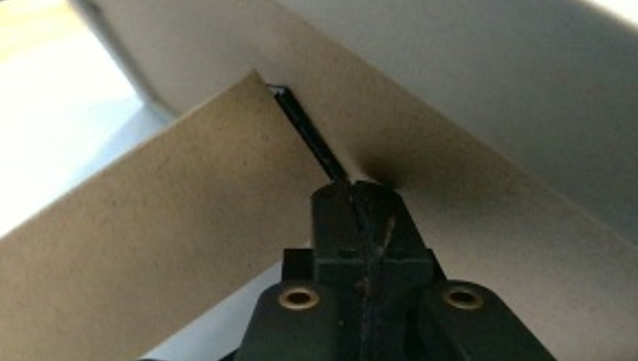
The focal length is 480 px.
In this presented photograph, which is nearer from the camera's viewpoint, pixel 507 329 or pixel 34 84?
pixel 507 329

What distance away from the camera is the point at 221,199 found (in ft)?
0.418

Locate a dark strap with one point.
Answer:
(309,135)

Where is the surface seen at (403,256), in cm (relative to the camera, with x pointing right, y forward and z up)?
(1.4, 8.2, -1.3)

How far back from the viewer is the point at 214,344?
196 mm

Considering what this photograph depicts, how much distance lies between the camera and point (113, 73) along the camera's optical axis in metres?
0.298

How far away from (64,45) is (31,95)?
0.051 meters

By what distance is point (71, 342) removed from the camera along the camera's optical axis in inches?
4.37

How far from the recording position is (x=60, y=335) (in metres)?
0.109

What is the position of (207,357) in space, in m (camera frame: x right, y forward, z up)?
(-0.046, 0.192, -0.073)

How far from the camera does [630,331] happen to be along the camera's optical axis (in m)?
0.115

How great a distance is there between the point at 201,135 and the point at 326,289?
62 millimetres

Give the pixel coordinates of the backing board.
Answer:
(502,216)

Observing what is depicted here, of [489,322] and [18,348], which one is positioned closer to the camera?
[489,322]

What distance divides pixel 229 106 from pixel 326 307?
0.071 metres

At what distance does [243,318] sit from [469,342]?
157 millimetres

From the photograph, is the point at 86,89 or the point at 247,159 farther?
the point at 86,89

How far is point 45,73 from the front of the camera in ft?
0.942

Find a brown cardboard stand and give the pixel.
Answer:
[95, 274]

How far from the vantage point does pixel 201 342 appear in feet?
0.643
